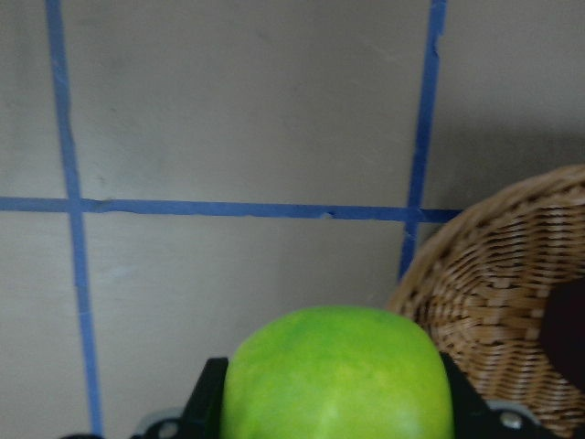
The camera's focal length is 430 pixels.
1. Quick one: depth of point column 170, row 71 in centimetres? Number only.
27.3
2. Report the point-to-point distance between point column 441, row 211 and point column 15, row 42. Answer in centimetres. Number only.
30.2
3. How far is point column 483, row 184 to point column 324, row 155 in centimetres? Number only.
11.2
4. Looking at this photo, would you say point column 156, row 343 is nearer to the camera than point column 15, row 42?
no
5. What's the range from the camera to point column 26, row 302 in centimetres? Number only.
31.9
